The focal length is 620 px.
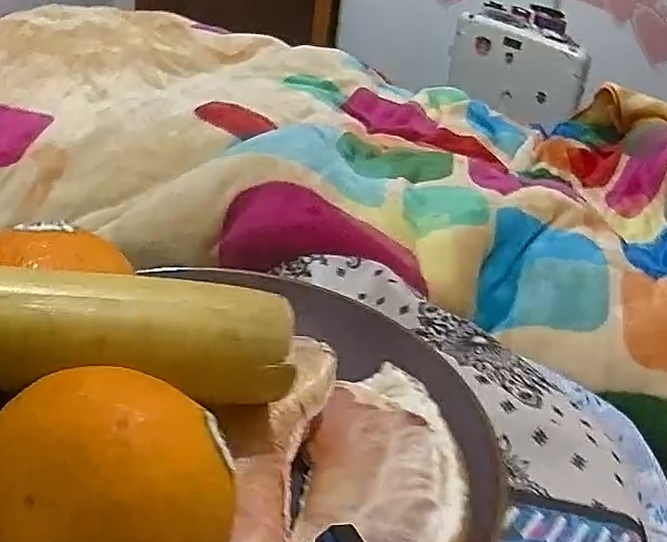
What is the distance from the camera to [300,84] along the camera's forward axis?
0.820 meters

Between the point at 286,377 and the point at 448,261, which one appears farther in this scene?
the point at 448,261

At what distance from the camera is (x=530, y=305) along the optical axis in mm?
479

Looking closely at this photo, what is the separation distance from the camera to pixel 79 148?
1.666 feet

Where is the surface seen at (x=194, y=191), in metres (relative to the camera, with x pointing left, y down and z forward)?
(0.099, -0.059, 0.447)

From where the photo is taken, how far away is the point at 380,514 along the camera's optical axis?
0.159 m

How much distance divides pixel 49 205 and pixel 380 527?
414 mm

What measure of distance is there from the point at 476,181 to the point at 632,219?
252mm

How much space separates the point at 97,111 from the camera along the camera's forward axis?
567mm

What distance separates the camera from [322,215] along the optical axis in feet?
1.388

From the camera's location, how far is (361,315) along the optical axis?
0.270 meters

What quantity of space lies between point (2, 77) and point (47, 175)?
0.683 feet

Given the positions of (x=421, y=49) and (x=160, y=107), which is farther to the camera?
(x=421, y=49)

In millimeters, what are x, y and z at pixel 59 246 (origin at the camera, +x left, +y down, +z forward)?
(87, -9, 187)

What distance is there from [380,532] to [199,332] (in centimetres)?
7.0

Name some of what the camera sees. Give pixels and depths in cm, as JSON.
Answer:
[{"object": "banana", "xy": [96, 332], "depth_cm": 14.2}]

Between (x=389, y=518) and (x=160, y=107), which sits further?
(x=160, y=107)

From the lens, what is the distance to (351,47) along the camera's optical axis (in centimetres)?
196.5
